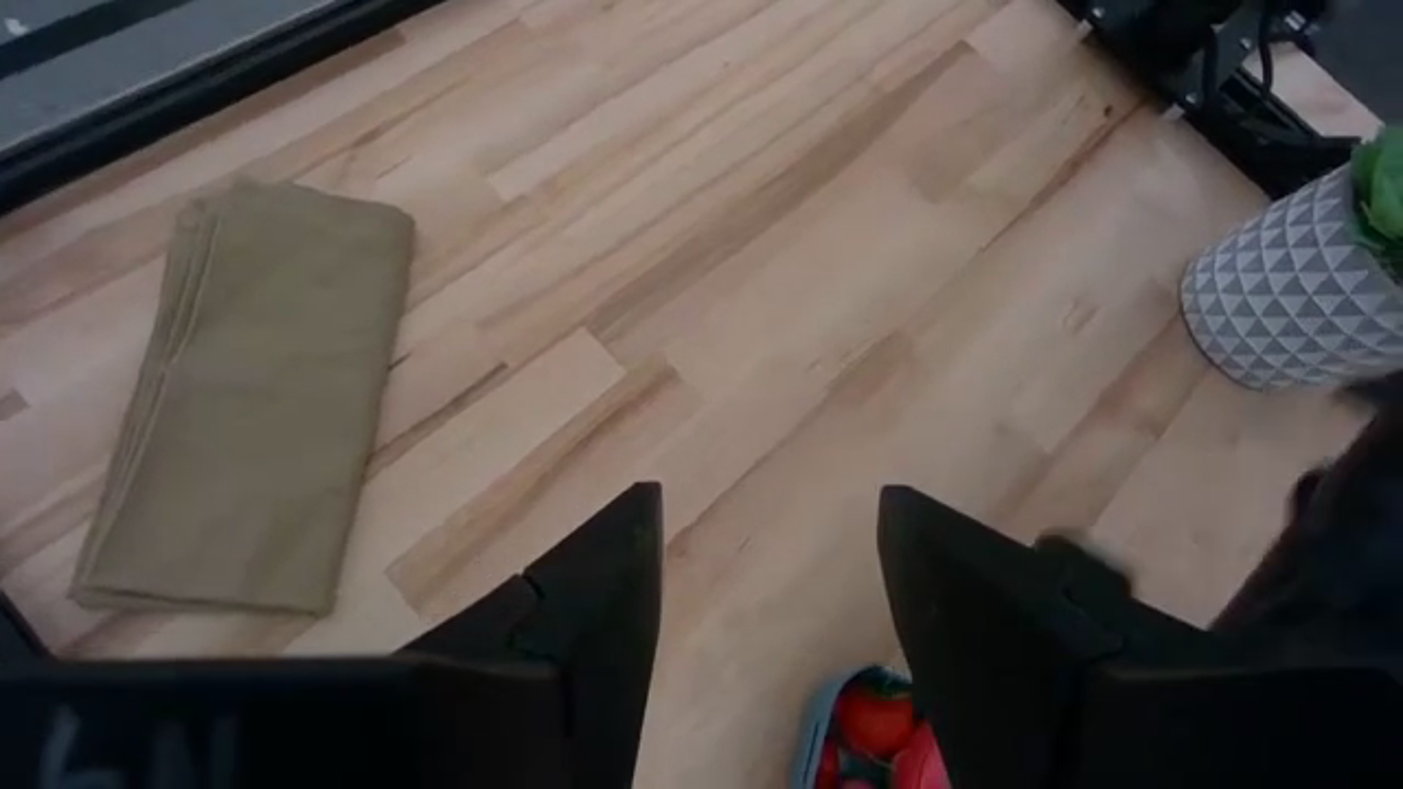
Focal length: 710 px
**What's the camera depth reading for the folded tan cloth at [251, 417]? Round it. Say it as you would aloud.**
thirty-eight centimetres

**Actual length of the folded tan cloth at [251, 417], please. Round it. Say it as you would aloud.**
twenty-four centimetres

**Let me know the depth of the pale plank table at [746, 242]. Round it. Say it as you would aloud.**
forty-nine centimetres

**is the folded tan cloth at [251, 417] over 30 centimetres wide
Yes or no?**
no

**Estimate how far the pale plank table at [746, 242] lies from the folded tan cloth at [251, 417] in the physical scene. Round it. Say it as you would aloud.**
thirty-two centimetres

